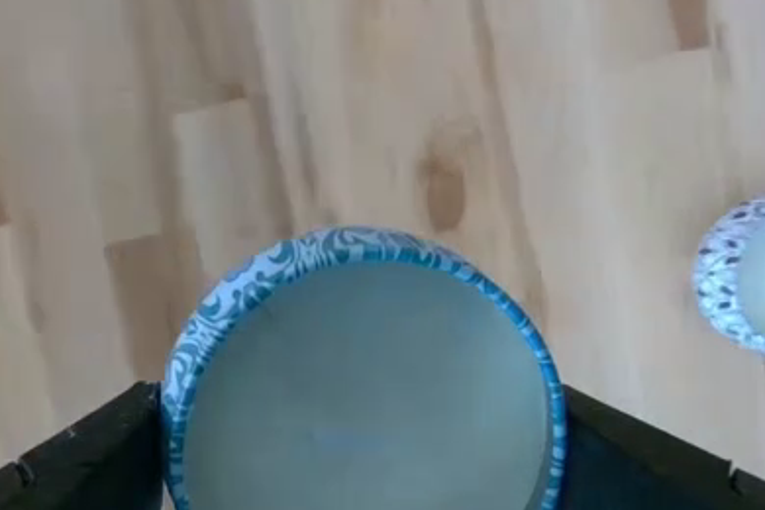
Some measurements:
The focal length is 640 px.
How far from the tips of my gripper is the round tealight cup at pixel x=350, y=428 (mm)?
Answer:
11
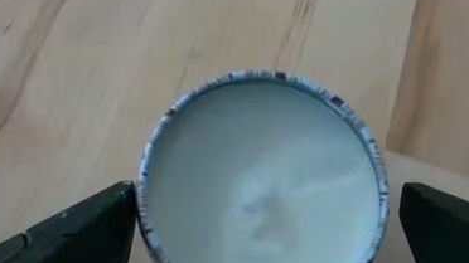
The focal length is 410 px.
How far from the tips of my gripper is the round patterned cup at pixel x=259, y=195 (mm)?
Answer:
6
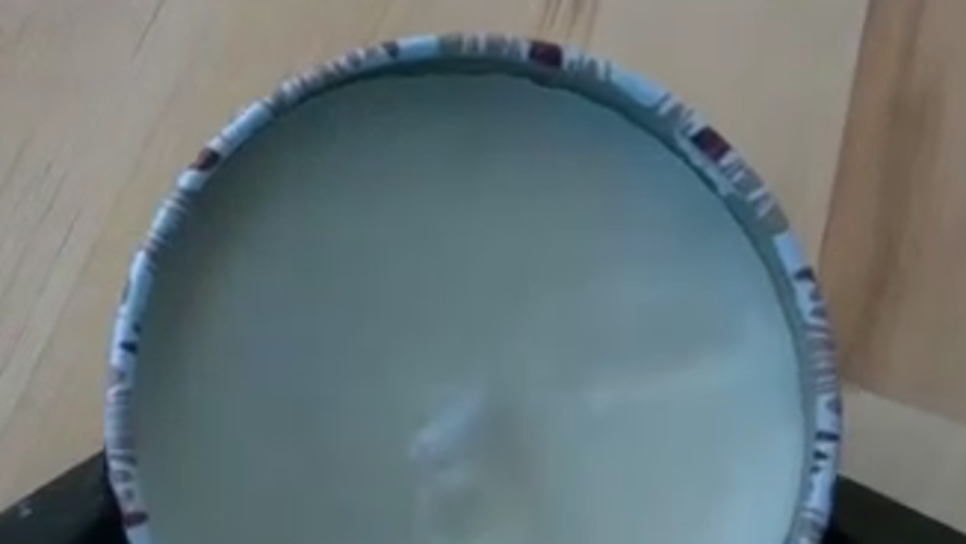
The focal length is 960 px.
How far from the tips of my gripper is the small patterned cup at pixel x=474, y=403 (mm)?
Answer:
26
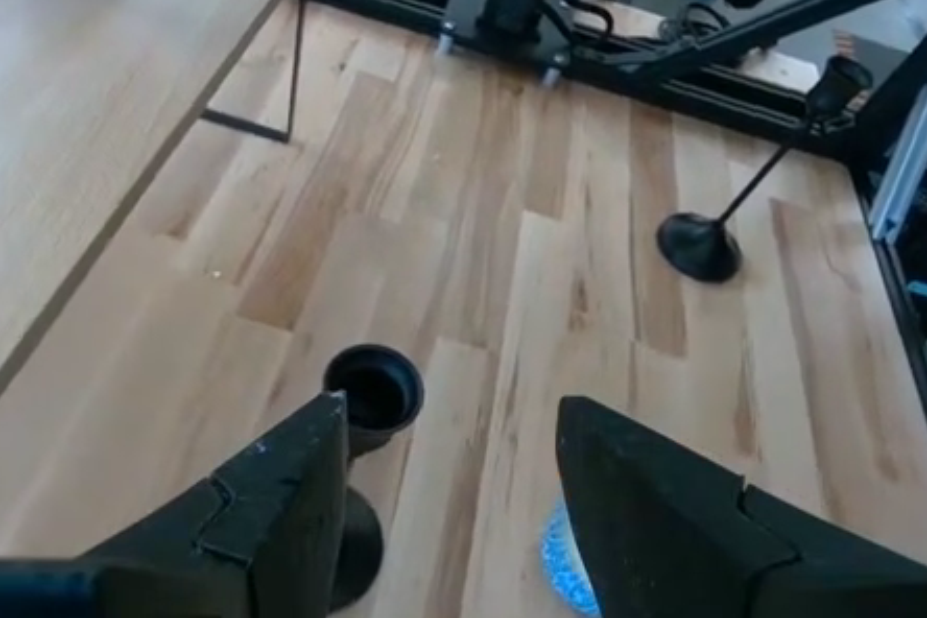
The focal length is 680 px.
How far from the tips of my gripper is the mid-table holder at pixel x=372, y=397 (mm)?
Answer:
117
